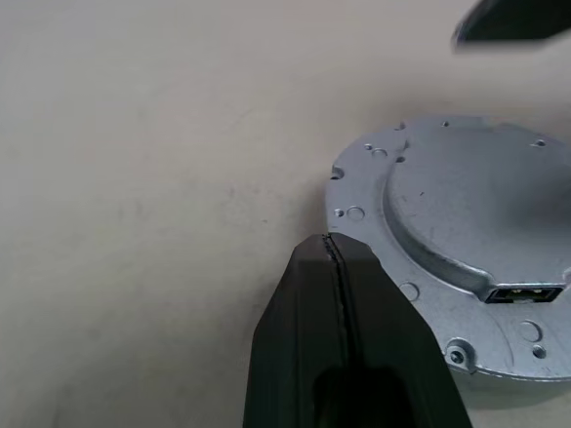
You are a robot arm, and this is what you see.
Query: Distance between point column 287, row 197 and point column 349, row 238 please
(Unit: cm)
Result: It comes to 5.6 cm.
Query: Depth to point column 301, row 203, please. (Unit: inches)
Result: The camera is 5.9 in from point column 301, row 203.
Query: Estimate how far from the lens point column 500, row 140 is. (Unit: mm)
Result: It's about 132 mm away.
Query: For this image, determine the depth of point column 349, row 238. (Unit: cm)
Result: Close to 10.0 cm.
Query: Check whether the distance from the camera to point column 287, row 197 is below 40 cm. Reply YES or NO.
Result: YES.
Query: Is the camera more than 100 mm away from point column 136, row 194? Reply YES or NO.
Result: YES.
